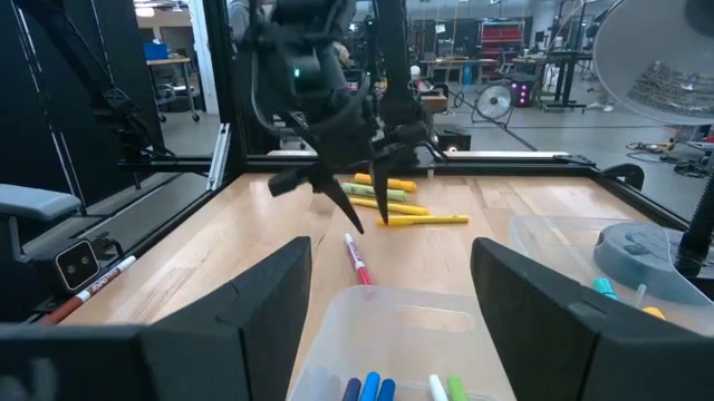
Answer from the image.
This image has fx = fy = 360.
the pink marker @ 360,266 forward distance from tips along the gripper's axis: 28.4 centimetres.
